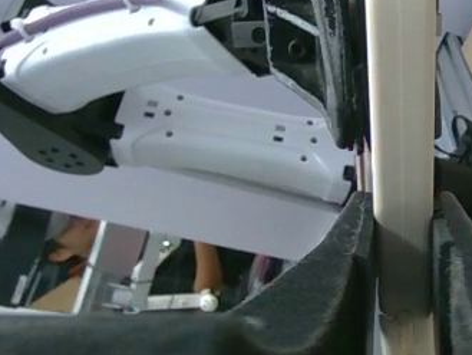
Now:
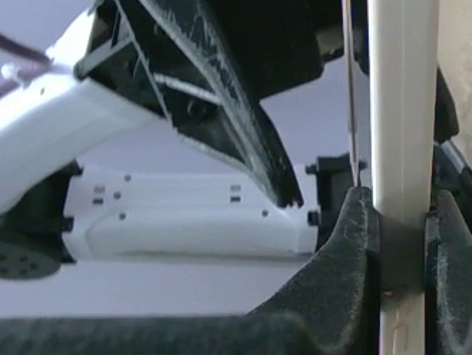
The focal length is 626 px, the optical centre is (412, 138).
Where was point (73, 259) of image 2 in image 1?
[116, 163]
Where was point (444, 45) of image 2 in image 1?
out of view
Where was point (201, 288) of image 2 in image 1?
[216, 205]
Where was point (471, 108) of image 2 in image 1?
out of view
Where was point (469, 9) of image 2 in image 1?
out of view
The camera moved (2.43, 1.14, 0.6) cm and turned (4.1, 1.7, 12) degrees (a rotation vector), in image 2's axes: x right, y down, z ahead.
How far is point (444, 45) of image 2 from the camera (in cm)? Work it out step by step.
Match in image 1: out of view, so can't triangulate
Depth ≈ 69.4 cm
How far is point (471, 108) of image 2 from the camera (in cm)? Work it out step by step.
Match in image 1: out of view, so can't triangulate
Depth ≈ 61.7 cm
